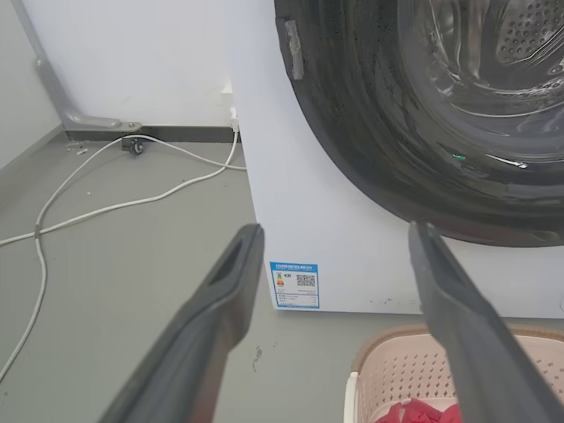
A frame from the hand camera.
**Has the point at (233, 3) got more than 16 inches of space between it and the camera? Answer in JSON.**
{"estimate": false}

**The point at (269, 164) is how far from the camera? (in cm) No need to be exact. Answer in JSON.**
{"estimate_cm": 42}

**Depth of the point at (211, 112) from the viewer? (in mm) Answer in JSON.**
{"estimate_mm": 1101}

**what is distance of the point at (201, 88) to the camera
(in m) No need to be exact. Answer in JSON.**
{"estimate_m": 1.05}

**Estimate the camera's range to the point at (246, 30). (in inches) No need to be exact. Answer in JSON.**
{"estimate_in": 13}

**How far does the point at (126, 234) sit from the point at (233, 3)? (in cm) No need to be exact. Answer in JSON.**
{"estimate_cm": 67}

